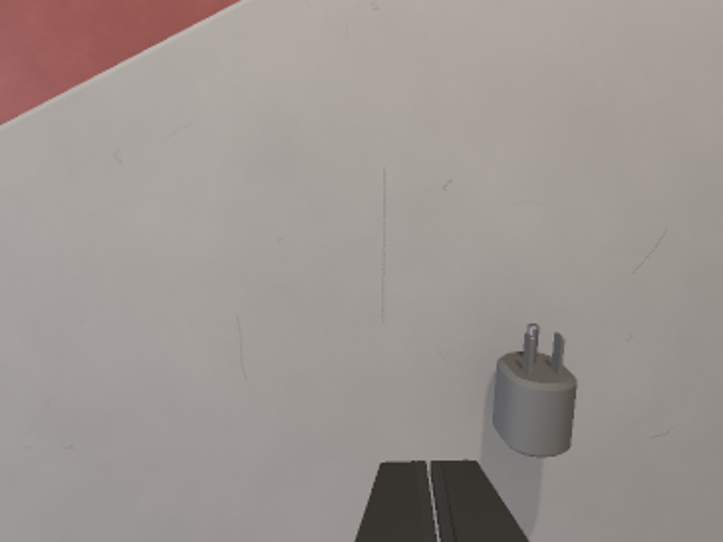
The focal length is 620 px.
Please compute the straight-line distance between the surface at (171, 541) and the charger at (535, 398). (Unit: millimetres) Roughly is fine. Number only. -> 167
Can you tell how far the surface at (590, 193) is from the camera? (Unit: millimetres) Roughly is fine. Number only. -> 262
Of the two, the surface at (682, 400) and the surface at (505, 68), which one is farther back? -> surface at (682, 400)
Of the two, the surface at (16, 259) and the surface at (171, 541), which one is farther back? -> surface at (171, 541)
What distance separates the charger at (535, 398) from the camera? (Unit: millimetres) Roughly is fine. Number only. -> 246
